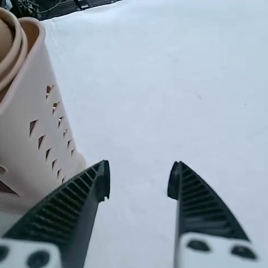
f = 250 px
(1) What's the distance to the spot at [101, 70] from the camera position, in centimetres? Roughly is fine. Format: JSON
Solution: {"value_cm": 33}
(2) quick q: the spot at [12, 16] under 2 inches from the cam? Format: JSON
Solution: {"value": false}
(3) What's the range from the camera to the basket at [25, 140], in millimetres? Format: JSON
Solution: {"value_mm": 132}
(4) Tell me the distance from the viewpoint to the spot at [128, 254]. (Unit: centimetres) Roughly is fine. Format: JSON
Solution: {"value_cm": 22}
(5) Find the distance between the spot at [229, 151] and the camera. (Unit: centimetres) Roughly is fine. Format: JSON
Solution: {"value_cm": 27}
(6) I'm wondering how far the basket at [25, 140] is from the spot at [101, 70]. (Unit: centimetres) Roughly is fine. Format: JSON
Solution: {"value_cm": 22}
